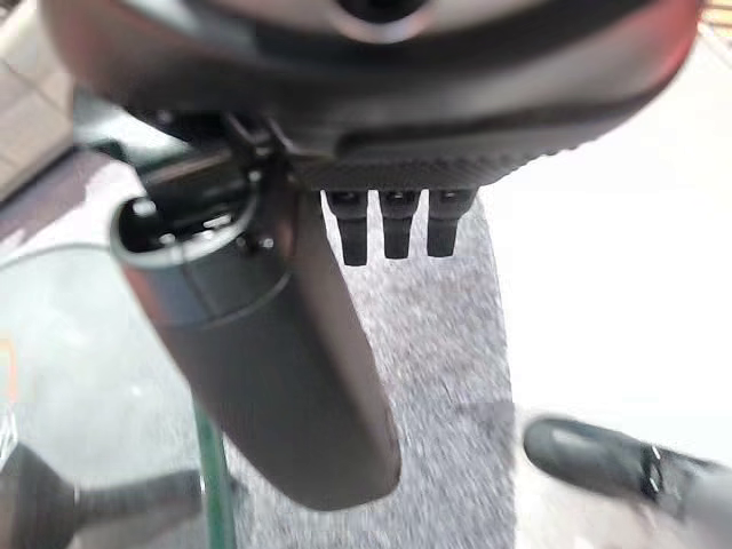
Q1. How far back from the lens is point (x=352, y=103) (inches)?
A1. Around 2.0 in.

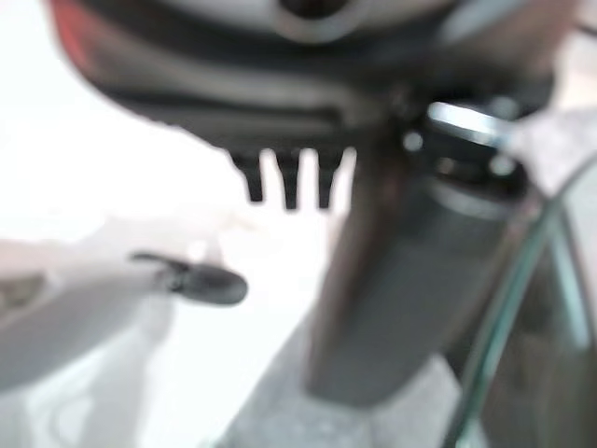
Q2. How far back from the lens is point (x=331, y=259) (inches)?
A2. Around 3.4 in.

